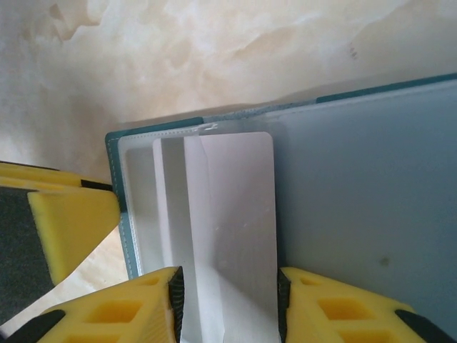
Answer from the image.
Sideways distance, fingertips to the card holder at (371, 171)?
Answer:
4.0 centimetres right, more or less.
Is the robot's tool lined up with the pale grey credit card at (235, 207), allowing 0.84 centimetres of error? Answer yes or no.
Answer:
No
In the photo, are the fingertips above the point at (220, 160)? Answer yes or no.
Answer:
No.
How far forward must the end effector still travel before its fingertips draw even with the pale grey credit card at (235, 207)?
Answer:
About 1.4 centimetres, forward only.
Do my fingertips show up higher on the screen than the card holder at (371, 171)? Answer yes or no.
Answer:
No.
